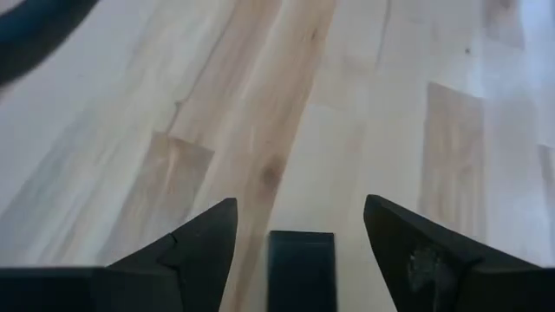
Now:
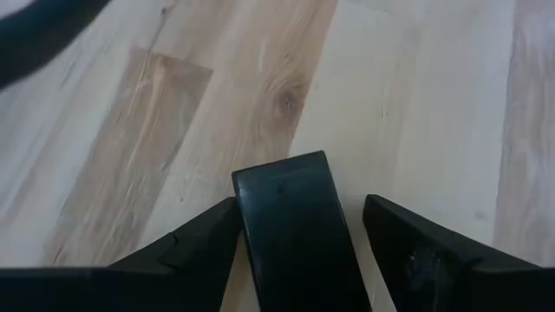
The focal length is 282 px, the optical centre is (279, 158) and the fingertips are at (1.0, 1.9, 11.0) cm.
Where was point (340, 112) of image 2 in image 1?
[306, 186]
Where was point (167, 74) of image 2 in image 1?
[180, 153]
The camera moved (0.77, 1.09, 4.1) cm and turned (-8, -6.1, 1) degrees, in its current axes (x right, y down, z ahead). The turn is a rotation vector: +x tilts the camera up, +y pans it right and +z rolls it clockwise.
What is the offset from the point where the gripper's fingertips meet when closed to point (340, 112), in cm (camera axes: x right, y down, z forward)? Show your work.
Match in image 1: (306, 186)
Lens distortion: small
Corrected for the turn = (306, 186) rotated by (8, 6.1, -1) degrees = (337, 146)
Parallax in y = 146 − 112 = 34 px
Pixels from centre = 146 − 158 = -12 px
Depth = (focal length × move down − pixels from centre × move ahead) ÷ parallax = (282 × 1.09 − (-12) × 4.1) ÷ 34 = (307.38 − (-49.2)) ÷ 34 = 356.58 ÷ 34 = 10.5 cm
Right of the camera = (x − centre x) × depth ÷ focal length = (340 − 279) × 10.5 ÷ 282 = 2.3 cm
Down from the camera = (y − centre y) × depth ÷ focal length = (112 − 158) × 10.5 ÷ 282 = -1.7 cm
Offset = (right, down, depth) − fingertips = (2.3, -1.7, 10.5) − (1.0, 1.9, 11.0) = (1.3, -3.6, -0.5) cm
Between the fingers? no
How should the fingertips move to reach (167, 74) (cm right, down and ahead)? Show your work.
Match in image 1: (180, 153)
Lens distortion: small
Corrected for the turn = (180, 153) rotated by (8, 6.1, -1) degrees = (211, 115)
Parallax in x = 211 − 167 = 44 px
Pixels from centre = 211 − 279 = -68 px
Depth = (focal length × move right − pixels from centre × move ahead) ÷ parallax = (282 × 0.77 − (-68) × 4.1) ÷ 44 = (217.14 − (-278.8)) ÷ 44 = 495.94 ÷ 44 = 11.3 cm
Right of the camera = (x − centre x) × depth ÷ focal length = (167 − 279) × 11.3 ÷ 282 = -4.5 cm
Down from the camera = (y − centre y) × depth ÷ focal length = (74 − 158) × 11.3 ÷ 282 = -3.4 cm
Offset = (right, down, depth) − fingertips = (-4.5, -3.4, 11.3) − (1.0, 1.9, 11.0) = (-5.5, -5.3, 0.3) cm
Between the fingers? no
